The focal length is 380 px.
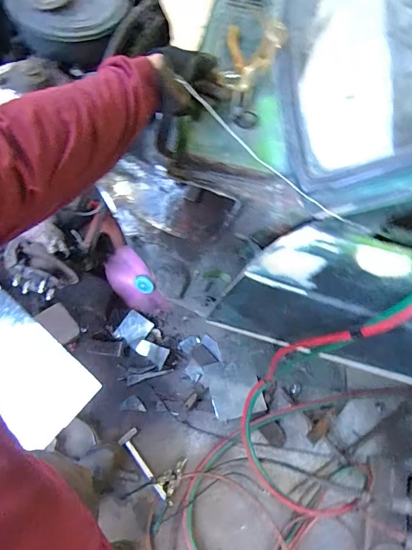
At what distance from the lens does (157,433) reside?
144.8cm

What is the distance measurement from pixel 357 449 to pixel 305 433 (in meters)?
0.203

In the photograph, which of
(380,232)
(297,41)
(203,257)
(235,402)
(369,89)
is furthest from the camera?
(235,402)

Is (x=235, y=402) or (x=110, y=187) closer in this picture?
(x=110, y=187)

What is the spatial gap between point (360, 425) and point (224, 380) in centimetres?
55.8

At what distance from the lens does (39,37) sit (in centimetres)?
78.0

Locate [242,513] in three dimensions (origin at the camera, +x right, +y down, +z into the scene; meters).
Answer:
(0.126, 0.833, 1.361)

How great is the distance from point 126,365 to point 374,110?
4.056 feet

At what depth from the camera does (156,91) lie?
1.697ft

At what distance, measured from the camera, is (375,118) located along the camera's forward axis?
1140mm

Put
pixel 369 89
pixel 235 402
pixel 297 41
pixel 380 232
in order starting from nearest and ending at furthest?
pixel 380 232 → pixel 297 41 → pixel 369 89 → pixel 235 402

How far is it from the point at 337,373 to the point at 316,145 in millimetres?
867

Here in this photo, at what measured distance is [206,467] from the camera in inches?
55.37

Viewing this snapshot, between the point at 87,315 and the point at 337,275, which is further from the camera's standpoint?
the point at 87,315

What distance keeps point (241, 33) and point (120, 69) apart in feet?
1.061

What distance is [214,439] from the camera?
1.453 meters

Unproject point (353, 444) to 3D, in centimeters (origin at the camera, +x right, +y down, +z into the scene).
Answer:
(56.4, 64.9, 150.5)

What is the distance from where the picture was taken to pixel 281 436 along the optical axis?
4.897ft

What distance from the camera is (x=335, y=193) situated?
568 mm

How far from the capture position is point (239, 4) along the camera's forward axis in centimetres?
74.7

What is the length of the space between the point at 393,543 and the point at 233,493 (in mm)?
508

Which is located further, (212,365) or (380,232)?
(212,365)

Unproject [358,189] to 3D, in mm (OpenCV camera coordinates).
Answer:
(221, -125, 557)
